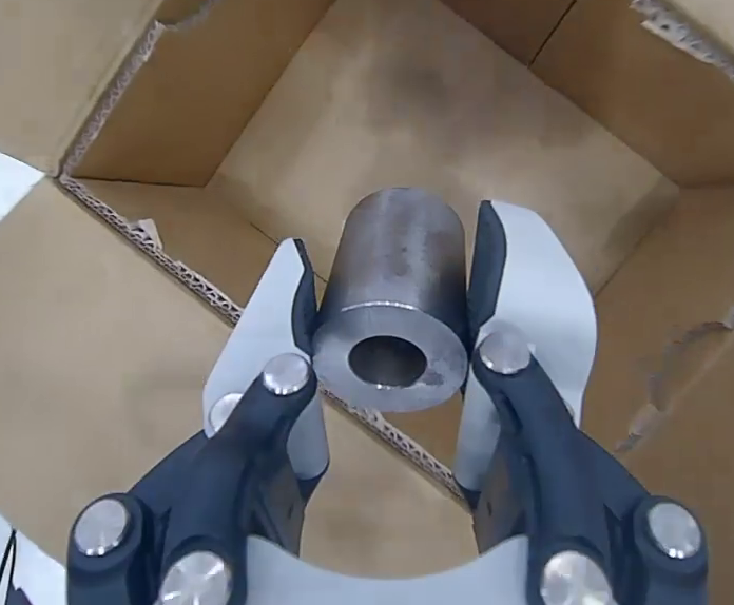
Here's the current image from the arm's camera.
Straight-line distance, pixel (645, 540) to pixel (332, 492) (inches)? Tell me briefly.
A straight line from pixel (645, 540) to pixel (332, 492) would be 7.6 in long.
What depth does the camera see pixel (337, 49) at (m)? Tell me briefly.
The depth of pixel (337, 49) is 0.364 m.
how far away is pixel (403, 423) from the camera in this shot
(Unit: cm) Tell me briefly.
In this image, the depth of pixel (403, 423) is roughly 26.5 cm.
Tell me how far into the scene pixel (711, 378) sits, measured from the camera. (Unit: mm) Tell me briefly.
The estimated depth of pixel (711, 378) from the camera is 223 mm.
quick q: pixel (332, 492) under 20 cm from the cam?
No.
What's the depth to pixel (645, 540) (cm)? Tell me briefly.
The distance between the lens and pixel (645, 540) is 6.9 cm.
